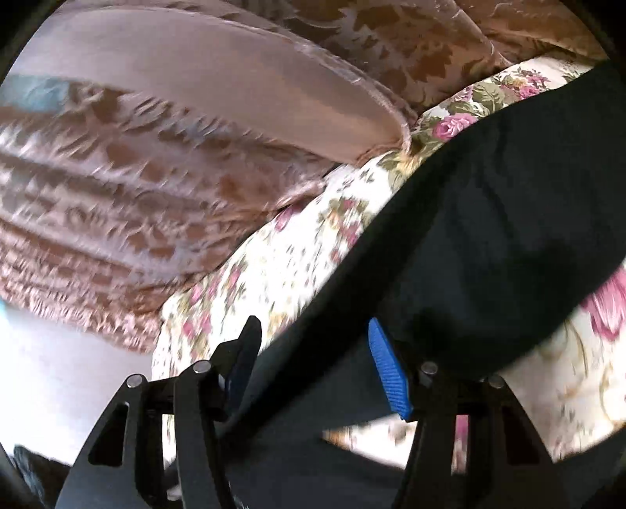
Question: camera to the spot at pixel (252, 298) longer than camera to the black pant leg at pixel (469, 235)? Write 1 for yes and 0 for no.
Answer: 1

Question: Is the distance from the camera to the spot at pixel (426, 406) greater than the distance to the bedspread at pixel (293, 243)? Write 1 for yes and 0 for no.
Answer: 0

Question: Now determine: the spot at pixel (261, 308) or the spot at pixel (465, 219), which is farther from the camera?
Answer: spot at pixel (261, 308)

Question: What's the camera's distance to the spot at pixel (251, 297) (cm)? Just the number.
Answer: 33.4

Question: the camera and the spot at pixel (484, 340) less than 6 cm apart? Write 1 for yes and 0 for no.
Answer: 0

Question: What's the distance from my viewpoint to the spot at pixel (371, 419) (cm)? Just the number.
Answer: 14.6

